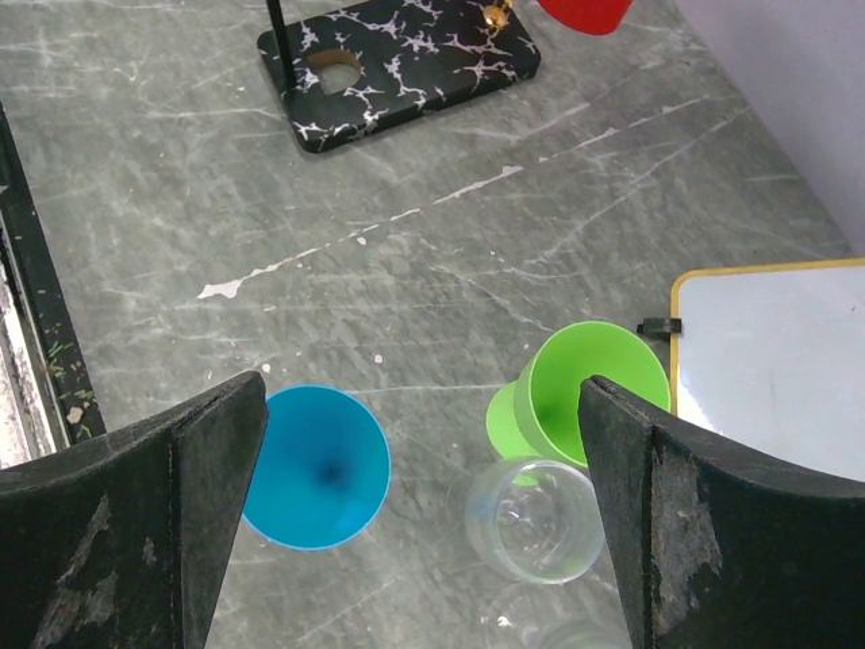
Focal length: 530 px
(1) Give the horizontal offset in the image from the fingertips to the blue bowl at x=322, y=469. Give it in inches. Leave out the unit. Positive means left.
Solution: 3.4
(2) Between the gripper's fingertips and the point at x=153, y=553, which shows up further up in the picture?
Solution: the gripper's fingertips
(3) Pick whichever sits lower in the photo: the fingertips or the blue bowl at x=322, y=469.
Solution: the blue bowl at x=322, y=469
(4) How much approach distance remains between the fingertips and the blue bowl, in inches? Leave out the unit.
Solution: 3.3
